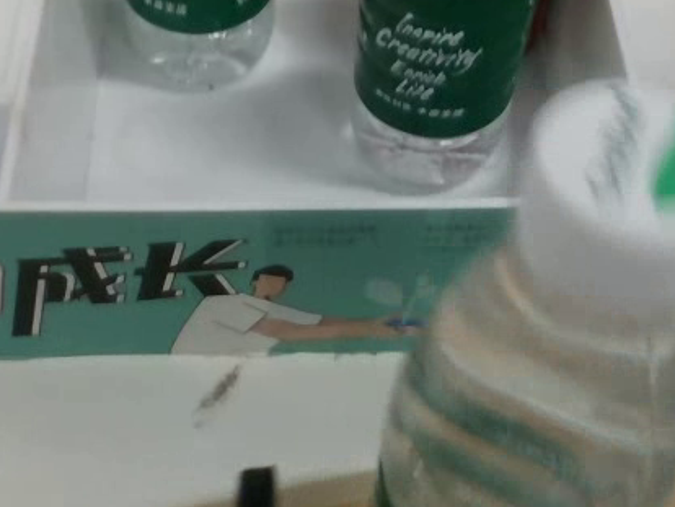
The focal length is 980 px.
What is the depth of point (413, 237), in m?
0.301
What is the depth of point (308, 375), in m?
0.352
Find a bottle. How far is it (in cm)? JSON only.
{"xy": [442, 46], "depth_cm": 32.2}
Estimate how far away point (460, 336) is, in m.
0.173
